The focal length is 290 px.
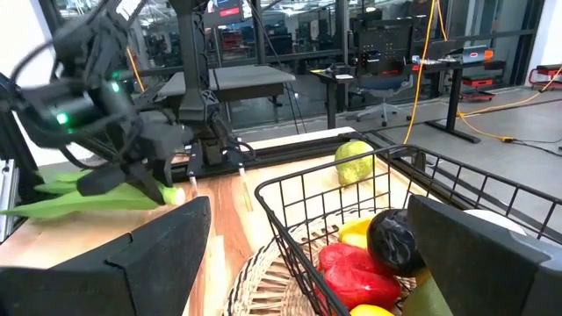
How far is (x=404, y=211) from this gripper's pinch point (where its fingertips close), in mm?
191

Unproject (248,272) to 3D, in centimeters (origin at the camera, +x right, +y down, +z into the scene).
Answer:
(-4.8, 14.4, 35.5)

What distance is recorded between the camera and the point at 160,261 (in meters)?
0.071

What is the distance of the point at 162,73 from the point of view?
3.306m

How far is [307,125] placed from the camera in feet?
11.381

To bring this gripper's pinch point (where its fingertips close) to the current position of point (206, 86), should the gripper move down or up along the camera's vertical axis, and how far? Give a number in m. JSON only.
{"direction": "up", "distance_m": 0.164}

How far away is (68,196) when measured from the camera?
18.85 inches

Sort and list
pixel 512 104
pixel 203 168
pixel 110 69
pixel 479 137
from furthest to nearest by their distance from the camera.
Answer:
pixel 512 104, pixel 479 137, pixel 203 168, pixel 110 69

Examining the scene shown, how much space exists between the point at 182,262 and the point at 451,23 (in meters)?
4.470

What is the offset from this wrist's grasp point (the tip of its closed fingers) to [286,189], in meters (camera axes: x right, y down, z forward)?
(-0.010, 0.041, 0.434)

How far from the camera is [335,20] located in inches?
135.53

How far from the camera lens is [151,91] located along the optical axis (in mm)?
1149

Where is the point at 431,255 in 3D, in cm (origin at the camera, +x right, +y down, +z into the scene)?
(4.7, 3.2, 9.2)

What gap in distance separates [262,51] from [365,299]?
1.372m

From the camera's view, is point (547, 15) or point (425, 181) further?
point (547, 15)

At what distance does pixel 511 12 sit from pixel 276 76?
168.36 inches

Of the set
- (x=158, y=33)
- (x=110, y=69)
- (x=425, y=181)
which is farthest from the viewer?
(x=158, y=33)

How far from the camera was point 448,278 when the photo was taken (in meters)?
0.084

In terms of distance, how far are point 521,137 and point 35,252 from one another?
3.491 m

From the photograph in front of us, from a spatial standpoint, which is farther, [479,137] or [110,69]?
[479,137]

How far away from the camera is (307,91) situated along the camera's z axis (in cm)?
366.0

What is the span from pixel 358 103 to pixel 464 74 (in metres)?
1.534

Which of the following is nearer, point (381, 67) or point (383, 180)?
point (383, 180)

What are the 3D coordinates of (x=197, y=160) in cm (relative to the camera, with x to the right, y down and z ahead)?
(-20.4, 0.6, 64.9)

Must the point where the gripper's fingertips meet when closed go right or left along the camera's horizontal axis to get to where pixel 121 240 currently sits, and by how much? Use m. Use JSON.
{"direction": "left", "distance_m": 0.051}

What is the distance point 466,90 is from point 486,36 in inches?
28.26

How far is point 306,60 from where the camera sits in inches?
139.31
